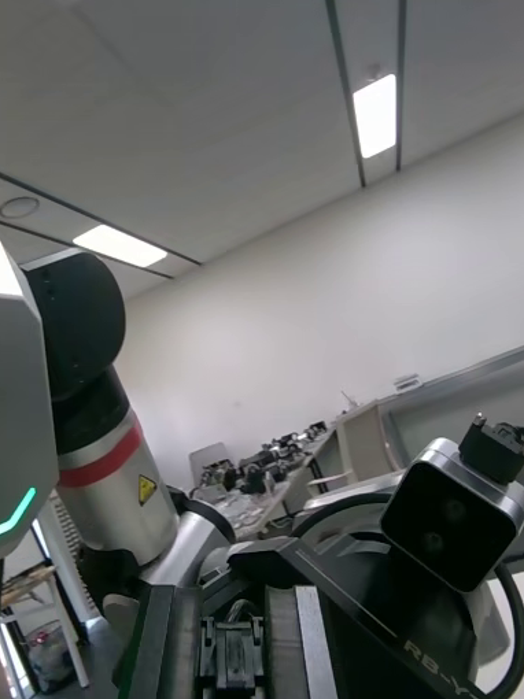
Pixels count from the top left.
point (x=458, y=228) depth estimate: 4939 mm
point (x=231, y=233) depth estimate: 5227 mm
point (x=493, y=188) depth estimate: 4882 mm
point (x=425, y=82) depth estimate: 3713 mm
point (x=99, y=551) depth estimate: 357 mm
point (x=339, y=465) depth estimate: 4085 mm
